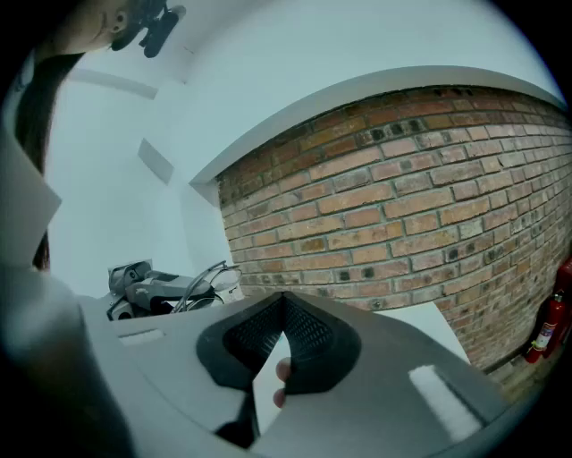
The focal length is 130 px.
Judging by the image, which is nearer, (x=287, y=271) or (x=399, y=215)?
(x=399, y=215)

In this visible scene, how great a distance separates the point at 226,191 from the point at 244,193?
0.418 feet

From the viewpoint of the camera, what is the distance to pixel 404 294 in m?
0.325

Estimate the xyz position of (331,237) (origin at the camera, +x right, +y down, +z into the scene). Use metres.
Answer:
(0.143, 0.033, 0.422)

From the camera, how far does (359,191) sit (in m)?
0.375

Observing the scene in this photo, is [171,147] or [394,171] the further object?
[171,147]

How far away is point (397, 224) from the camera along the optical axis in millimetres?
333

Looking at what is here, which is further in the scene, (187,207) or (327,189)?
(187,207)

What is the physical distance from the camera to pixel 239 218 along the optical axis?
599mm

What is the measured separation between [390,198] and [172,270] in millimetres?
827

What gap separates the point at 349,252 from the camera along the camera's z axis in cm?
39.9

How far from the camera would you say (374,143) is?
1.112ft

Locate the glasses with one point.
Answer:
[212,280]

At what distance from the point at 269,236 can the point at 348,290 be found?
34.6 cm

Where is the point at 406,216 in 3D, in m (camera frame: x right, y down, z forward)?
(0.349, -0.030, 0.319)

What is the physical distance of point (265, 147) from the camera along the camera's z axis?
19.79 inches

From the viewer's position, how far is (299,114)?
0.344 m

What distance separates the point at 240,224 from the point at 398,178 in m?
0.622
